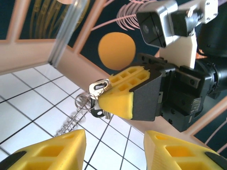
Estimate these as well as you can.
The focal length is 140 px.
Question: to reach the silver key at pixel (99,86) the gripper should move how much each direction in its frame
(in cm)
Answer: 1.6 left / 0.4 up / 6.6 forward

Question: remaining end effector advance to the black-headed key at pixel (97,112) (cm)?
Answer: 6.5

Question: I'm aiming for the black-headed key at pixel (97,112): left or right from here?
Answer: left

